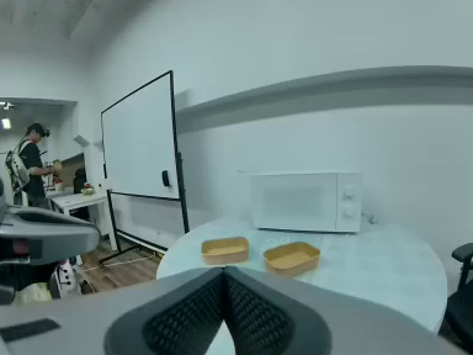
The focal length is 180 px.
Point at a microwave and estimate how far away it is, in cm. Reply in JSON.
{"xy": [311, 202], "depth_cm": 71.1}
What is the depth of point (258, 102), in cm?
115.5
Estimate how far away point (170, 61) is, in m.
1.33
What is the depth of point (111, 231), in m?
2.28
